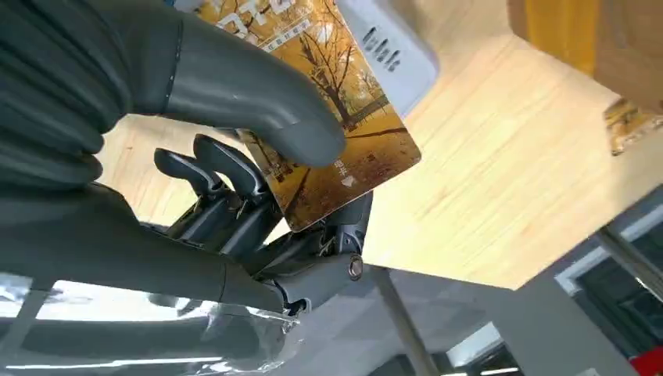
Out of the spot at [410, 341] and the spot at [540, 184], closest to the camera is the spot at [540, 184].
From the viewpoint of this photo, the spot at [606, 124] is 293 mm away.
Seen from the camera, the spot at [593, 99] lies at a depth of 264 mm.
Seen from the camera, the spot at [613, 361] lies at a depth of 747 mm.
